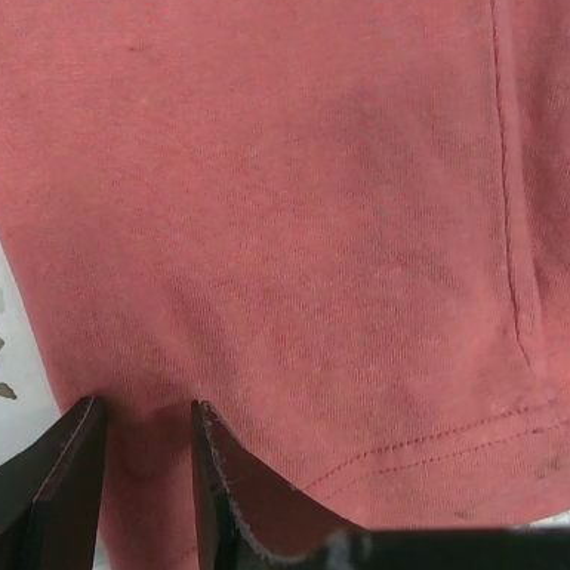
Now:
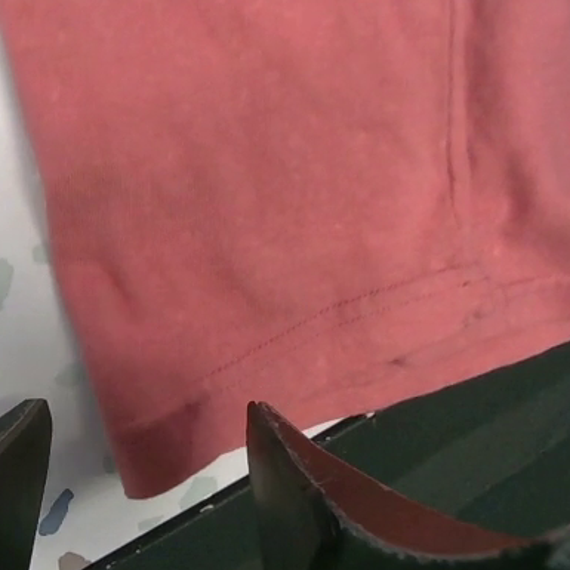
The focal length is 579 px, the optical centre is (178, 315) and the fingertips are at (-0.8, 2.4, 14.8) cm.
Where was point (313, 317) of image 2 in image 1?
[348, 462]
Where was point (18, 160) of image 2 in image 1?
[36, 364]
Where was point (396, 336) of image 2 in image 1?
[449, 490]
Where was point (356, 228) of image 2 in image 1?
[395, 370]
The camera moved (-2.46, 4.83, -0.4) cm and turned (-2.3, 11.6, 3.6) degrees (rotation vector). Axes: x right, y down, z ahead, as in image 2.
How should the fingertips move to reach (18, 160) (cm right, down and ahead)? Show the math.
In image 1: (36, 364)
Lens distortion: small
With the camera's turn undone = (36, 364) rotated by (2.3, -11.6, -3.6) degrees = (-93, 357)
Shift in y = 357 - 160 = 197 px
Pixels from centre = 357 - 315 = 42 px
Depth = (focal length · move down - pixels from centre · move ahead) / shift = (579 · 4.83 - 42 · (-0.4)) / 197 = (2796.57 - (-16.8)) / 197 = 2813.37 / 197 = 14.3 cm
Right of the camera = (x - centre x) · depth / focal length = (18 - 178) · 14.3 / 579 = -4.0 cm
Down from the camera = (y - centre y) · depth / focal length = (160 - 315) · 14.3 / 579 = -3.8 cm
Offset = (right, down, depth) - fingertips = (-4.0, -3.8, 14.3) - (-0.8, 2.4, 14.8) = (-3.2, -6.2, -0.5) cm
Between the fingers? no
